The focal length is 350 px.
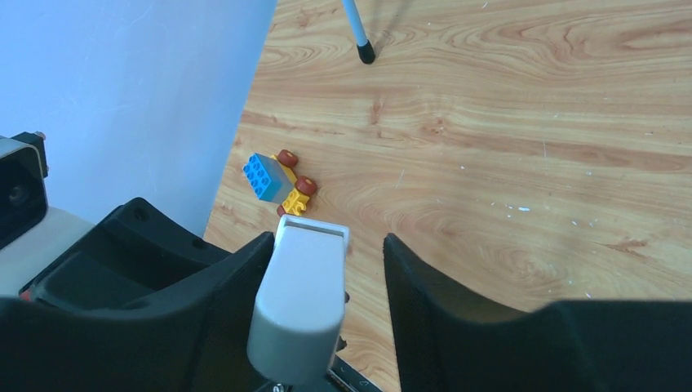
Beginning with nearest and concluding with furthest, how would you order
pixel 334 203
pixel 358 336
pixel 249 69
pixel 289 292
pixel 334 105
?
pixel 289 292, pixel 358 336, pixel 334 203, pixel 334 105, pixel 249 69

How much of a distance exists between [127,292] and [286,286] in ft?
0.316

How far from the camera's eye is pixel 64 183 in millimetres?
551

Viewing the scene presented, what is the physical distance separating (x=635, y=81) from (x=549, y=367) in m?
0.321

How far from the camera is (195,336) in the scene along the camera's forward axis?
0.218ft

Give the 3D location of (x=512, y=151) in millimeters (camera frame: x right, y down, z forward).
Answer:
(152, -38, 314)

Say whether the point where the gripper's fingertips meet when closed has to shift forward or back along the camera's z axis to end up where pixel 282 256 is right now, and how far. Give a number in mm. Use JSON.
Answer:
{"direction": "back", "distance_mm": 43}

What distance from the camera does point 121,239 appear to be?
171 millimetres

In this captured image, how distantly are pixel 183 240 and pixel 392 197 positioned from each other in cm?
25.2

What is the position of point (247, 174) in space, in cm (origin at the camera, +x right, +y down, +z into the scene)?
(-12.7, -2.6, 46.8)

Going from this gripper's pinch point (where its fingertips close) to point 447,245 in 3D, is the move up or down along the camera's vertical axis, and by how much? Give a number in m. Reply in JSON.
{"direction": "down", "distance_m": 0.030}

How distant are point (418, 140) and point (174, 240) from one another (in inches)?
10.97

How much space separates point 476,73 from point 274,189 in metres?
0.267

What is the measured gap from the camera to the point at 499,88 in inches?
13.15

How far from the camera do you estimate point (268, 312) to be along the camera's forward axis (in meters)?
0.080

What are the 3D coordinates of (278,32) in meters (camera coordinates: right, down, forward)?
(-0.116, -0.291, 0.630)

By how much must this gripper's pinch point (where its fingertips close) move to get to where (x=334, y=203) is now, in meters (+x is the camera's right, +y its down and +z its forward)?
(-0.005, -0.007, 0.299)

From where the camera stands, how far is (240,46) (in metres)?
0.683

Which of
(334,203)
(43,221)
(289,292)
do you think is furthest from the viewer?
(334,203)

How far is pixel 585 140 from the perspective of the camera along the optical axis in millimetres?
278

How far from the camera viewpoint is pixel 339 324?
82 millimetres

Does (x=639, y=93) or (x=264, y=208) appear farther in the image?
(x=264, y=208)

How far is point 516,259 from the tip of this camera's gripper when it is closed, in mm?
212

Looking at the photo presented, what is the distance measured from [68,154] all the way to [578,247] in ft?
2.232

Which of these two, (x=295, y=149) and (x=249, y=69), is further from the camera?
(x=249, y=69)

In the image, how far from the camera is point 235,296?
3.57 inches

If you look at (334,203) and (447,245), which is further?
(334,203)
